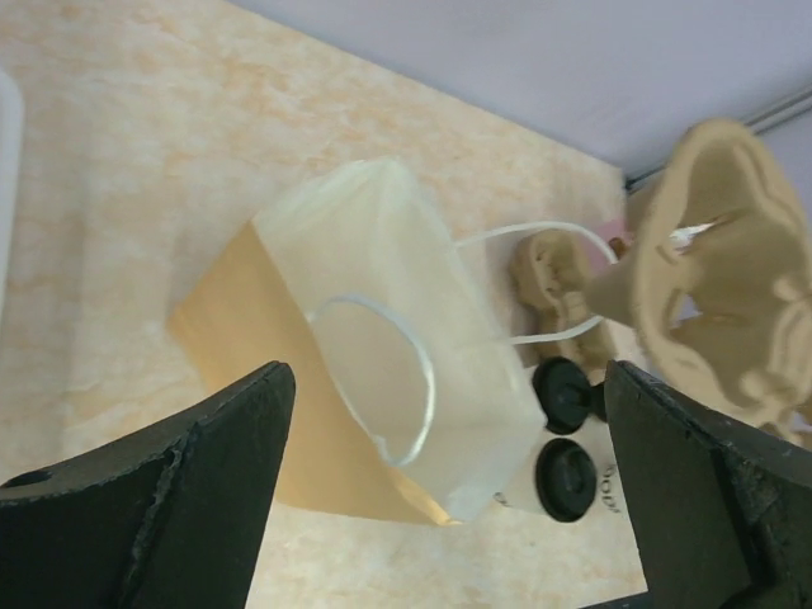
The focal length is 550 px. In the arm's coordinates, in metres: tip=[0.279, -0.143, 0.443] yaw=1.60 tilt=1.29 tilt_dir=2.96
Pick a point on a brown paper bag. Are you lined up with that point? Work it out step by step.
Brown paper bag: pixel (239, 326)
Where the gripper would land if lowered vertically: (159, 466)
Offset right in the image ≈ 0.007 m
Offset up in the image ≈ 0.083 m
Image right, in the arm's axes = (cos(yaw), sin(yaw)) = (cos(1.60), sin(1.60)) = (-0.029, 1.000)
Image up, in the arm's axes = (-sin(yaw), cos(yaw)) = (-1.000, -0.029)
Move = offset right × image right + offset up × image up = 0.007 × (-0.029, 1.000) + 0.083 × (-1.000, -0.029) = (-0.083, 0.005) m
Goal = tip + move = (0.279, -0.143) + (-0.083, 0.005) = (0.196, -0.138) m
Length of the move = √((-0.083)² + 0.005²) = 0.083 m
Lined up (within 0.02 m)? 0.083 ≥ 0.02, so no
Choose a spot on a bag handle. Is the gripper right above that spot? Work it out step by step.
Bag handle: pixel (406, 333)
Where the gripper would land if lowered vertically: (159, 466)
Offset right in the image ≈ 0.119 m
Offset up in the image ≈ 0.090 m
Image right, in the arm's axes = (cos(yaw), sin(yaw)) = (cos(1.60), sin(1.60)) = (-0.029, 1.000)
Image up, in the arm's axes = (-sin(yaw), cos(yaw)) = (-1.000, -0.029)
Move = offset right × image right + offset up × image up = 0.119 × (-0.029, 1.000) + 0.090 × (-1.000, -0.029) = (-0.093, 0.116) m
Goal = tip + move = (0.279, -0.143) + (-0.093, 0.116) = (0.186, -0.027) m
Length of the move = √((-0.093)² + 0.116²) = 0.149 m
Lined up (within 0.02 m)? 0.149 ≥ 0.02, so no
